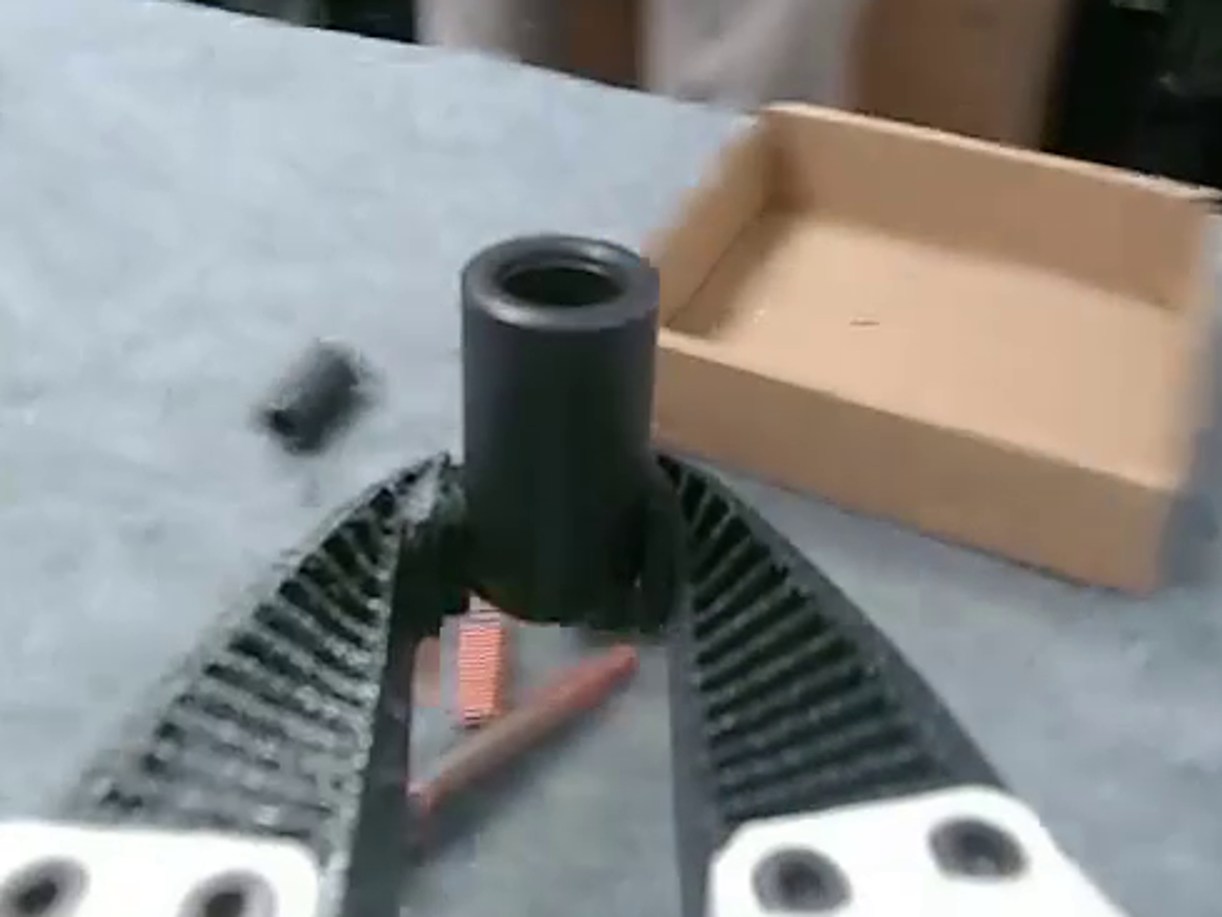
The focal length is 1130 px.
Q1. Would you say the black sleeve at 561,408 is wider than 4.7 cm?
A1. No

